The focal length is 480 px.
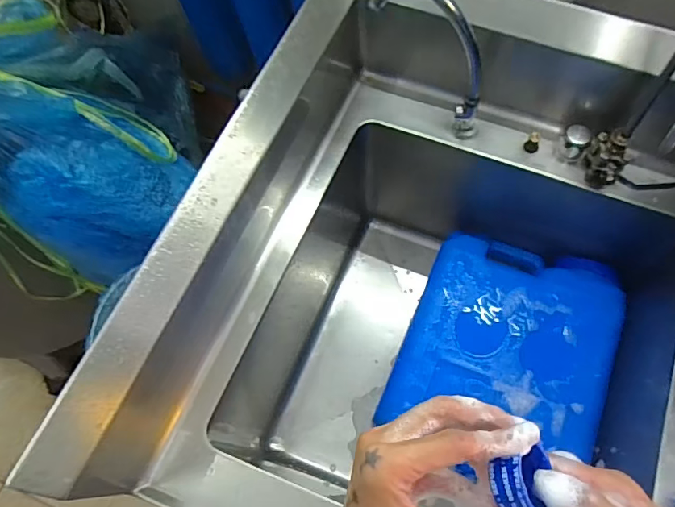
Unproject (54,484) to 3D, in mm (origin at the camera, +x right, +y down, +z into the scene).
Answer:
(-240, 198, 420)

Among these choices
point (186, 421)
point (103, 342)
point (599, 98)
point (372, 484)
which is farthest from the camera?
point (599, 98)

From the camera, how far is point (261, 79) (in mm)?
576

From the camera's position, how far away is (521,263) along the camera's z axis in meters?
0.812

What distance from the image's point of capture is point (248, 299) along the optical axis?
24.74 inches

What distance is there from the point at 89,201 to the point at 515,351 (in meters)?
0.691

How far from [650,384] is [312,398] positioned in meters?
0.552

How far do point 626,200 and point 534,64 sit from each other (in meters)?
0.234

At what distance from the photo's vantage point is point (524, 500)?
22.8cm

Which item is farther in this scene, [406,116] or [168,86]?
[168,86]

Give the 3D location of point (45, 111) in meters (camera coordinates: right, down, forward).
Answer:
(-0.393, -0.190, 0.710)

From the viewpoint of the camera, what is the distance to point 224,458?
554 millimetres

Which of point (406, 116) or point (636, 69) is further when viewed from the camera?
point (406, 116)

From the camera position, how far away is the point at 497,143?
712mm

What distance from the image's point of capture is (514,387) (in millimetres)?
674

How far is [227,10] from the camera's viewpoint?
3.433ft

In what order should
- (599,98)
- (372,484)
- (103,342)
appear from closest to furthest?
(372,484), (103,342), (599,98)

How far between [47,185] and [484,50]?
66.2 centimetres

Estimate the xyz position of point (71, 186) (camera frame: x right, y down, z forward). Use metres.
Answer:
(-0.392, -0.096, 0.764)

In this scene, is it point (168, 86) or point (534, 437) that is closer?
point (534, 437)

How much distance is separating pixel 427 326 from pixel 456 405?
19.01 inches

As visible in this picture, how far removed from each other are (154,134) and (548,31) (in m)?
0.658

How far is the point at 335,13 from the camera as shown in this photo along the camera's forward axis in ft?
2.115
